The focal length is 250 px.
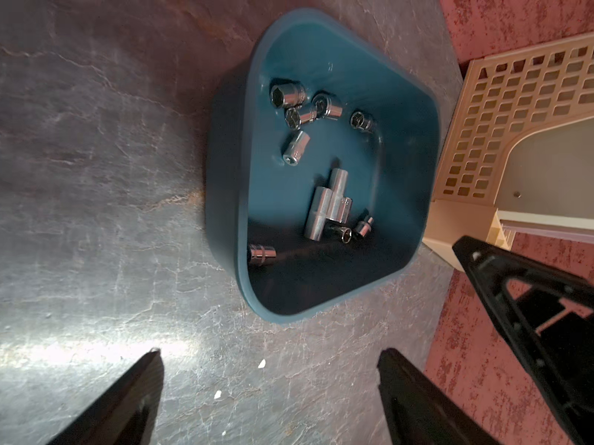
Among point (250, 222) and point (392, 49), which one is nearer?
point (250, 222)

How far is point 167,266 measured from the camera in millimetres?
160

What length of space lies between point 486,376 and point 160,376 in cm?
81.9

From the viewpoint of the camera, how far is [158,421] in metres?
0.175

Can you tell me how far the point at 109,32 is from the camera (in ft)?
0.383

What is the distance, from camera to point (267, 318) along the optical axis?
5.57 inches

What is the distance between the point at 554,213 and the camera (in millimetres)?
382

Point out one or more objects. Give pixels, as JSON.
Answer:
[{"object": "box", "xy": [223, 174]}]

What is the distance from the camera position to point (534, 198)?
39.9 cm

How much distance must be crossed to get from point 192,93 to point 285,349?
24.0 centimetres

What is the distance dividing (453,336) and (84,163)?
2.809 feet

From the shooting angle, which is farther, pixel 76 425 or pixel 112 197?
pixel 112 197

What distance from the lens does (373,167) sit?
0.316 meters

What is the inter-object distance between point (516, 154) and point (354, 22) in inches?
13.10

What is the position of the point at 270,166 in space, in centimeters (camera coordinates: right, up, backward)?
(-2.2, 4.3, -20.3)

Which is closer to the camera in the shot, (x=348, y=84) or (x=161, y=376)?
(x=161, y=376)

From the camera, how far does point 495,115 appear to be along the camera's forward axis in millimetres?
443

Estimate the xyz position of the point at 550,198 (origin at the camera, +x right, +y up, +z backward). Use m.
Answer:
(0.347, 0.031, -0.388)
